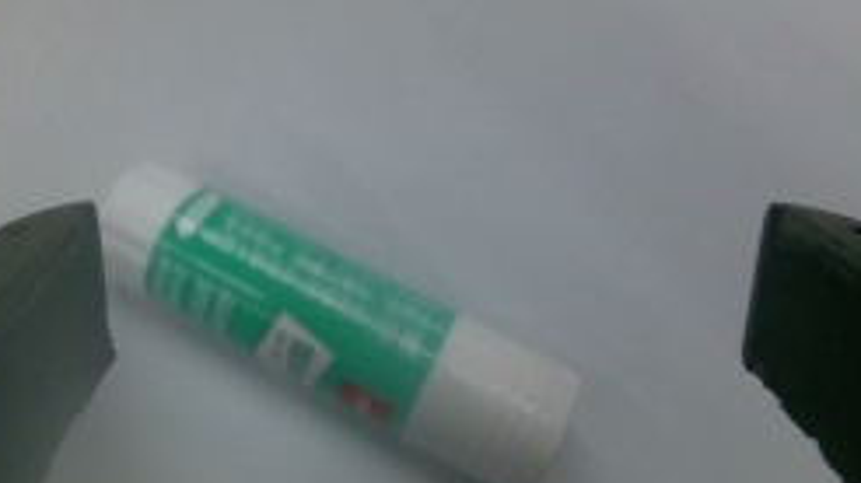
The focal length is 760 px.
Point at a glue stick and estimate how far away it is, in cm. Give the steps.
Pixel: (453, 386)
Endpoints: (303, 382), (360, 266)
Size in pixels = √((360 - 303)² + (382 - 266)²) = 129 px
Actual size ≈ 2.4 cm
Distance from the camera = focal length × actual size / size in pixels = 760 × 2.4 / 129 = 14.1 cm
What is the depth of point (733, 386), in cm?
15.8
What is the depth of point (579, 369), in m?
0.159
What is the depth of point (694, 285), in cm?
16.8
